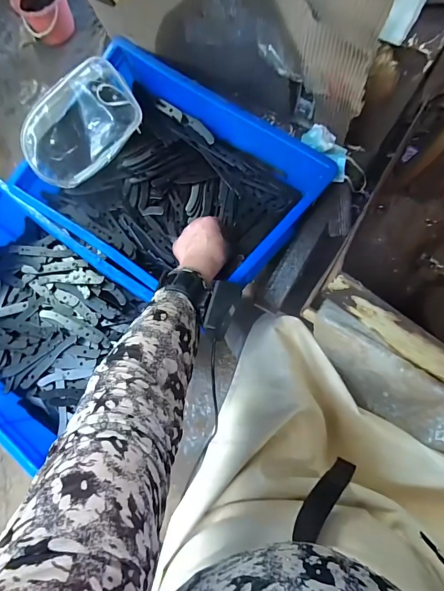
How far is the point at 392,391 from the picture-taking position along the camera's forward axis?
0.516 metres

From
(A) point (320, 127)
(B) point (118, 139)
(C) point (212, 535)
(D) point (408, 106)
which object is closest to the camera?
(C) point (212, 535)

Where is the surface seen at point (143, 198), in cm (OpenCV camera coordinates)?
(-13.7, -16.5, 60.9)

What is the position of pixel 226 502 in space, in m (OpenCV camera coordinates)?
(0.005, 0.242, 0.391)

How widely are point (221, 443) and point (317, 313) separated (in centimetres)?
22.5

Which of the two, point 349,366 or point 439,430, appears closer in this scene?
point 439,430

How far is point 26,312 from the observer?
1.864ft

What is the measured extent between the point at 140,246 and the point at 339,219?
1.027 ft

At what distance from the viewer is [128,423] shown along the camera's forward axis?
0.772 ft

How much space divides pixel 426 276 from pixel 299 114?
0.303m

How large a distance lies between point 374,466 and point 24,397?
560 mm

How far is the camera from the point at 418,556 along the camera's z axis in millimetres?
350

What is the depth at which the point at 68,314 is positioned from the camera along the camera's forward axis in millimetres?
560

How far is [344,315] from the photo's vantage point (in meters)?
0.497

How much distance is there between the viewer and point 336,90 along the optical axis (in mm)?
416

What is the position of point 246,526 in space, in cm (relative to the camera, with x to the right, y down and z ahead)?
(2.6, 24.2, 35.0)

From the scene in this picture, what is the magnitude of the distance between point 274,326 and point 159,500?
39.1 centimetres

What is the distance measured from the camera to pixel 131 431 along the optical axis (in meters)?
0.231

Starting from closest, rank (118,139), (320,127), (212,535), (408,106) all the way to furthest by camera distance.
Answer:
(212,535), (408,106), (320,127), (118,139)

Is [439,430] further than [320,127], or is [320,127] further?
[320,127]

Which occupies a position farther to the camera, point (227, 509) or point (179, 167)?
point (179, 167)

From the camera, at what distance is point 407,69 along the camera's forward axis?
16.70 inches

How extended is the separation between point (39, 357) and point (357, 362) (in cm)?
50.0
